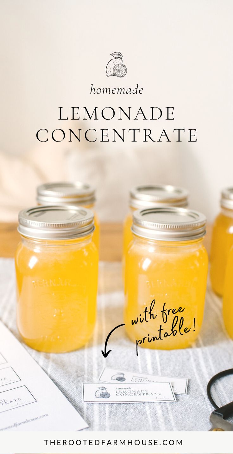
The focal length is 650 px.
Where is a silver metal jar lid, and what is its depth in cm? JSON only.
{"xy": [55, 222], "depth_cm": 59.9}
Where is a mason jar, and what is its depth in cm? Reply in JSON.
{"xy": [56, 278], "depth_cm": 60.5}
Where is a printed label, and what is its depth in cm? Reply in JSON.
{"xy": [128, 392], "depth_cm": 57.0}
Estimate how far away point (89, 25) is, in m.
0.616
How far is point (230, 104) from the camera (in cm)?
65.3
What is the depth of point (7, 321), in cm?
68.3
